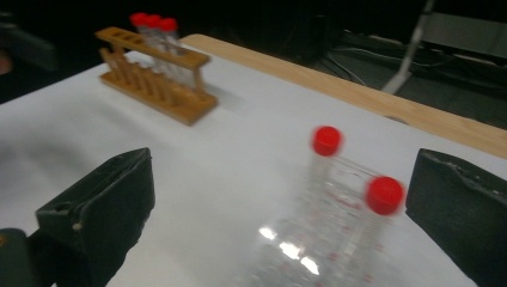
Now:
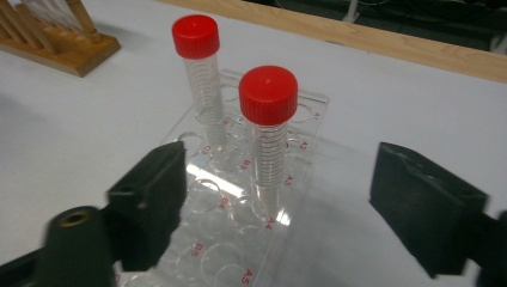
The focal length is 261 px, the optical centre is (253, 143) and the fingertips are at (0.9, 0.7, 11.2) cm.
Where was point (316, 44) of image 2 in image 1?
[380, 121]
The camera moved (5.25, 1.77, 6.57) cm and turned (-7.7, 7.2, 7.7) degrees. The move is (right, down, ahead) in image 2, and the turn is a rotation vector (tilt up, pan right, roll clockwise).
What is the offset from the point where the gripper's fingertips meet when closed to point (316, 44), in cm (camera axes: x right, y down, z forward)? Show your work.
Same point in image 1: (380, 121)
Lens distortion: small
With the camera's turn undone = (380, 121) rotated by (7.7, -7.2, -7.7) degrees = (338, 73)
Parallax in y = 73 - 44 = 29 px
Pixels from centre = 73 - 143 = -70 px
Depth = (focal length * move down - pixels from centre * move ahead) / parallax = (261 * 1.77 - (-70) * 6.57) / 29 = (461.97 - (-459.9)) / 29 = 921.87 / 29 = 31.8 cm
Right of the camera = (x - centre x) * depth / focal length = (316 - 253) * 31.8 / 261 = 7.7 cm
Down from the camera = (y - centre y) * depth / focal length = (44 - 143) * 31.8 / 261 = -12.1 cm
From the fingertips = (right, down, depth) - fingertips = (7.7, -12.1, 31.8) - (0.9, 0.7, 11.2) = (6.8, -12.8, 20.6) cm
Between the fingers? no
